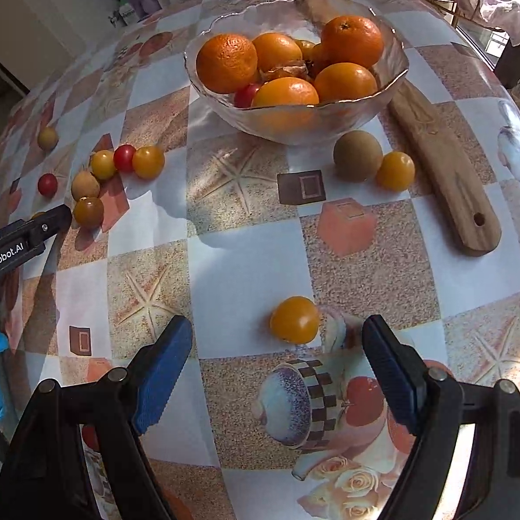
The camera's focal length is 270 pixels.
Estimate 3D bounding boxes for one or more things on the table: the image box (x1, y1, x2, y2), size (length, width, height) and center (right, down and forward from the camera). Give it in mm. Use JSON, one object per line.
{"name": "brown round fruit", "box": [333, 130, 383, 182], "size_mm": [23, 21, 25], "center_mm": [48, -50, 125]}
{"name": "yellow cherry tomato", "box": [375, 151, 415, 192], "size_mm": [19, 15, 19], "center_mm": [69, -44, 123]}
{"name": "yellow cherry tomato", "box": [132, 146, 165, 180], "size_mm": [19, 17, 18], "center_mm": [-72, -61, 158]}

